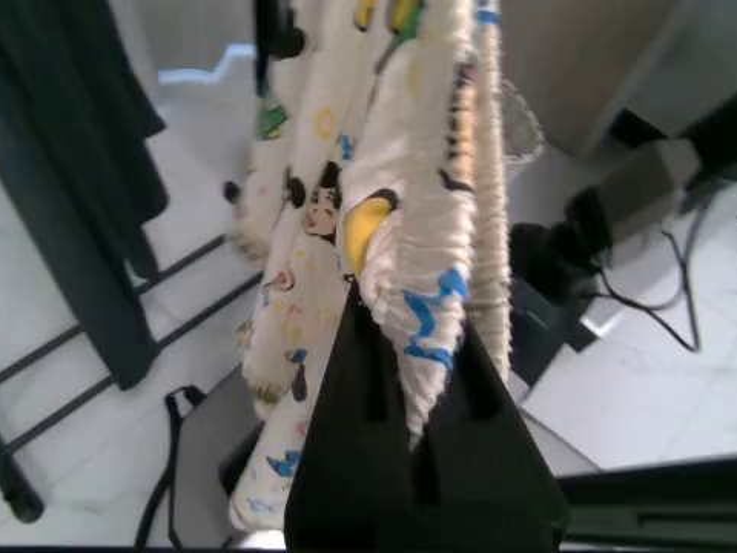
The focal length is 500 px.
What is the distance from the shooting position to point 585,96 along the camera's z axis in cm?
149.1

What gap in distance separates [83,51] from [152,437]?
70.4 cm

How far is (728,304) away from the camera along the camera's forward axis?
4.773 ft

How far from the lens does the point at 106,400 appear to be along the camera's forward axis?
971 millimetres

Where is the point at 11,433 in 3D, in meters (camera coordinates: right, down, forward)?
(-0.677, 0.299, 0.912)

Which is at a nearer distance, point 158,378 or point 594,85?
point 158,378

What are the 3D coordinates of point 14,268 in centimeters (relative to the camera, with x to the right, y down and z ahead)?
(-79.7, -1.9, 108.6)

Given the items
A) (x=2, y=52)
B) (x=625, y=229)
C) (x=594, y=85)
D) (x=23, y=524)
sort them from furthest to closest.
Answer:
(x=594, y=85) > (x=23, y=524) > (x=625, y=229) > (x=2, y=52)

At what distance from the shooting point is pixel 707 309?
1.425 m

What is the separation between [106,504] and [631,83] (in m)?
1.613

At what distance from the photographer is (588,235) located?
0.595m

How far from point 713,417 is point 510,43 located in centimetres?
118.0

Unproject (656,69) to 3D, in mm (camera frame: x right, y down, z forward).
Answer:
(845, -607, 1485)

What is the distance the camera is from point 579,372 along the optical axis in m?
1.231

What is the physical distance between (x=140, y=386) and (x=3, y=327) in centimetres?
32.5

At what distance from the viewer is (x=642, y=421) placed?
1206mm

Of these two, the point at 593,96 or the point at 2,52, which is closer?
the point at 2,52

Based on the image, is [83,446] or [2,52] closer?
[2,52]

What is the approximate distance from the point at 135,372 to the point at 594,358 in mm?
1058

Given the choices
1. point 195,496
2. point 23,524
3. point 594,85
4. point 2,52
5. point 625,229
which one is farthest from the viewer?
point 594,85

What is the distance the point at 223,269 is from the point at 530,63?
1.120 metres

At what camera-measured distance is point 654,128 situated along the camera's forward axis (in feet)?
5.162

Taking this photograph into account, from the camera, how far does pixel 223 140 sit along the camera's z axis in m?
1.377
